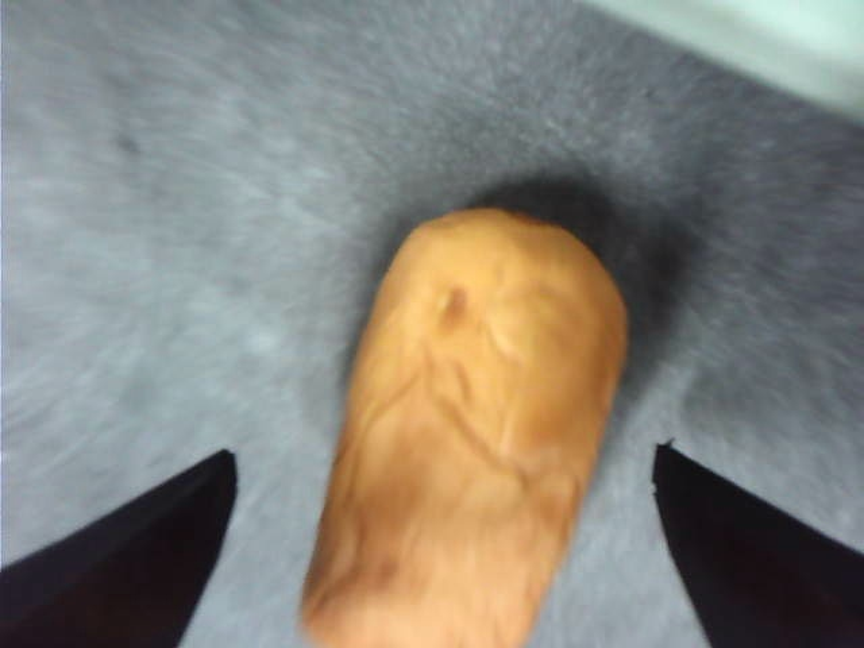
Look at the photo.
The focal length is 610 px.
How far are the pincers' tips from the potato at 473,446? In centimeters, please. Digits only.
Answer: 2.8
